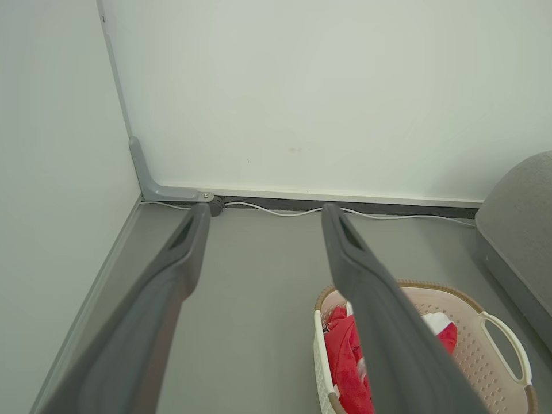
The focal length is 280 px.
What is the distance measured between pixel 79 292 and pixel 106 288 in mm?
104

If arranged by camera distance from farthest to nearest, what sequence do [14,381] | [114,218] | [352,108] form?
[352,108], [114,218], [14,381]

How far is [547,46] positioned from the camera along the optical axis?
0.544 meters

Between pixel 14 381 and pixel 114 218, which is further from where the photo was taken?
pixel 114 218

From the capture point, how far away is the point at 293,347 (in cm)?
48.8

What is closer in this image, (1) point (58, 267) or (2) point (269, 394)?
(1) point (58, 267)

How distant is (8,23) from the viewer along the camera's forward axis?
0.855 ft

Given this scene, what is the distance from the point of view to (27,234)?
31.0 cm

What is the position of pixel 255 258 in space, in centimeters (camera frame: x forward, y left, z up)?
(62.0, 4.4, -11.2)

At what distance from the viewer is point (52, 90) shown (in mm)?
337

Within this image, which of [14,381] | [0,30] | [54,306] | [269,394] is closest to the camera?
[0,30]

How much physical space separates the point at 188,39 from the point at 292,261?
19.13 inches

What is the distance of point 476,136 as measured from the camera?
67.1 cm

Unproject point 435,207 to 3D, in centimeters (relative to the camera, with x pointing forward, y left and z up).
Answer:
(79.0, -43.1, 0.0)

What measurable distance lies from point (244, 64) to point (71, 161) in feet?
1.131

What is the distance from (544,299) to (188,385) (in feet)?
1.971

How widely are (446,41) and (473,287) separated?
506 millimetres

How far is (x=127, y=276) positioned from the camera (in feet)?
1.766

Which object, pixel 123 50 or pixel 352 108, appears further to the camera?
pixel 352 108

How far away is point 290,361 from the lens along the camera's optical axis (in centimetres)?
46.9

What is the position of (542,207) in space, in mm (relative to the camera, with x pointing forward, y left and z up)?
(506, -465, -2)

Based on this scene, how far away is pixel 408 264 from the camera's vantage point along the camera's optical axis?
2.170 feet

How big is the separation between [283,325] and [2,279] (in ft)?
1.346
